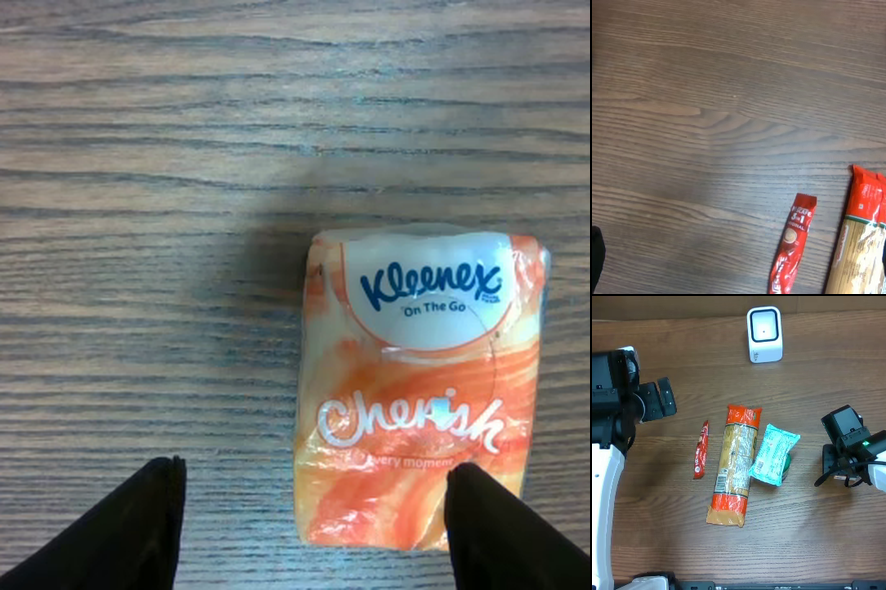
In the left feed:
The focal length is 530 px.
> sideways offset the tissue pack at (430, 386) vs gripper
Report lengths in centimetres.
right by 2.4 centimetres
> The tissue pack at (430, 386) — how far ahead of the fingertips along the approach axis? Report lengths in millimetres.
around 26 millimetres
